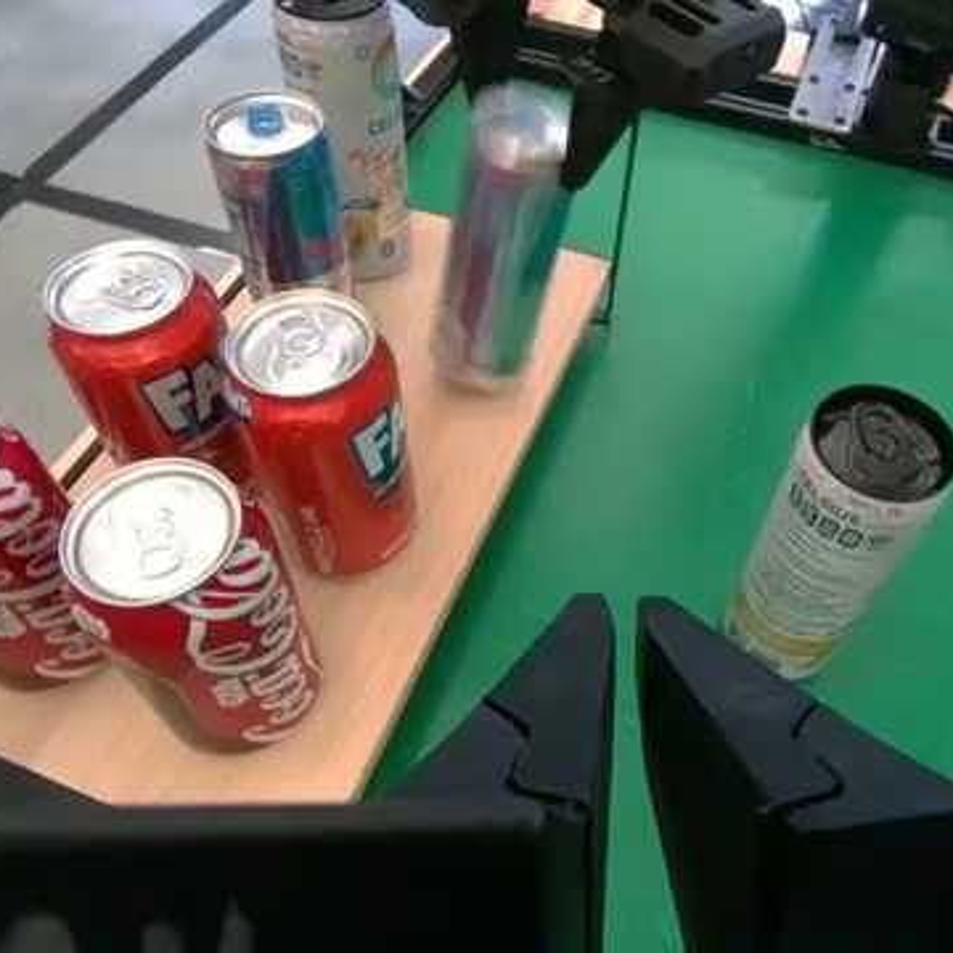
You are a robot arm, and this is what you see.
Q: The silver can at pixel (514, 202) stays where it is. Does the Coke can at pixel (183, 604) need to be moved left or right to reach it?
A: Right
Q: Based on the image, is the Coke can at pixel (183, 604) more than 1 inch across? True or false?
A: True
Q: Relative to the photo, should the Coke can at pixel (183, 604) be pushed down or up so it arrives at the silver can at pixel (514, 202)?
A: Up
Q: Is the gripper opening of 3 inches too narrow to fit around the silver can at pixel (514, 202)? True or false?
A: False
